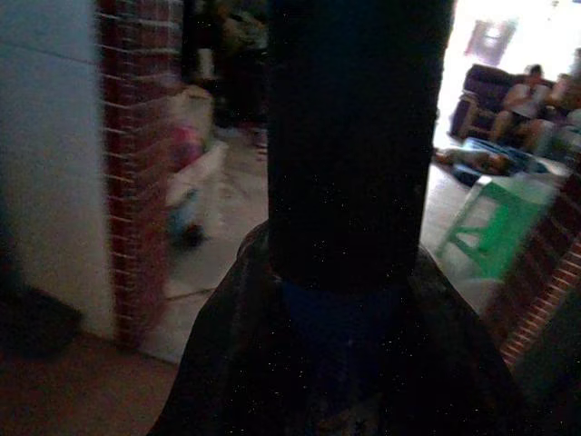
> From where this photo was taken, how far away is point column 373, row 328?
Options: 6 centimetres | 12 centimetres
6 centimetres
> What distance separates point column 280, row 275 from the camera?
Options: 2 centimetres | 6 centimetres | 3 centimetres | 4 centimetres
6 centimetres
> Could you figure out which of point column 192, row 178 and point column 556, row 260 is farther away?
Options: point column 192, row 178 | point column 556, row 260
point column 192, row 178
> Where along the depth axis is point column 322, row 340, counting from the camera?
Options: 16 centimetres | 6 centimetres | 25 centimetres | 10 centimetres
6 centimetres
